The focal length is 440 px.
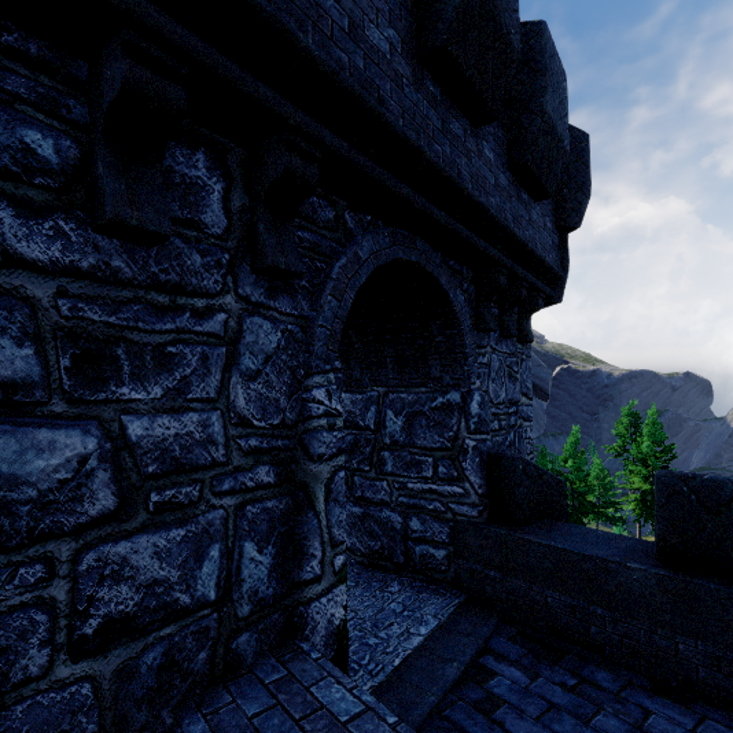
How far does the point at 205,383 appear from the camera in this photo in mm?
2667

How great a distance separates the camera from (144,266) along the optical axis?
2.41 m

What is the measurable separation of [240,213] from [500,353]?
16.9 ft

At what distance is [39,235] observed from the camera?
2014mm

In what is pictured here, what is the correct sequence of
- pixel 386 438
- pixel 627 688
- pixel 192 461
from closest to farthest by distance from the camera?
pixel 192 461, pixel 627 688, pixel 386 438

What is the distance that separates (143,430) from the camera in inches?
92.1

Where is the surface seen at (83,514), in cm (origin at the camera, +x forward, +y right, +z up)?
(207, -137, -72)

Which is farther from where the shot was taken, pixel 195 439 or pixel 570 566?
pixel 570 566

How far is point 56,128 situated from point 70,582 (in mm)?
2149

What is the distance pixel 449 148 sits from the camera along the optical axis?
4.60 meters

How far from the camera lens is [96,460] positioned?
214 centimetres

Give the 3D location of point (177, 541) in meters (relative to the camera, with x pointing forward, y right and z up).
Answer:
(2.45, -1.08, -1.01)

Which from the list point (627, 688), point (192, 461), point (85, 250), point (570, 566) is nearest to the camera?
point (85, 250)

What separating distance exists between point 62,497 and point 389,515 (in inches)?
201

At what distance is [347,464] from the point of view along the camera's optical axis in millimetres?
6992

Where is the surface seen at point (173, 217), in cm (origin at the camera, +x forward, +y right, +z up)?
(257, -112, 85)

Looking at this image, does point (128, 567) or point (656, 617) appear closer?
point (128, 567)

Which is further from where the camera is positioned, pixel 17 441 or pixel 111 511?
pixel 111 511

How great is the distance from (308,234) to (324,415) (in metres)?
1.43

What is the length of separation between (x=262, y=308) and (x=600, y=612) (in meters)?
4.54

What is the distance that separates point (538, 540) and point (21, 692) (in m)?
4.79

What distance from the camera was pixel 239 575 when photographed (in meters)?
2.78

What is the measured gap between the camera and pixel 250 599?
284 centimetres
